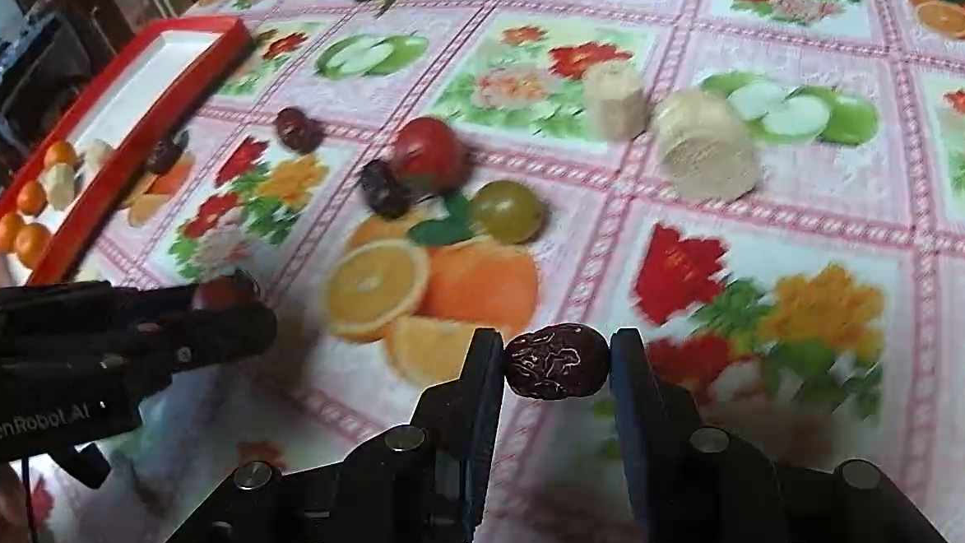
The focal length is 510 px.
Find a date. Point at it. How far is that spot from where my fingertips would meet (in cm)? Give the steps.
Where the fingertips would meet: pixel (554, 352), depth ~ 12.9 cm
Date: pixel (557, 362), depth ~ 11.2 cm
Forward = object depth - fingertip depth = 11.2 - 12.9 = -1.7 cm
Right of the fingertips ~ 0.1 cm
Down from the fingertips ~ -0.2 cm
Total distance = sqrt(forward**2 + right**2 + down**2) = sqrt((-1.7)**2 + 0.1**2 + (-0.2)**2) = 1.7 cm
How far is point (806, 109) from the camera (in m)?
0.205
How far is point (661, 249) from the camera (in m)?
0.176
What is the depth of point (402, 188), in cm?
19.8
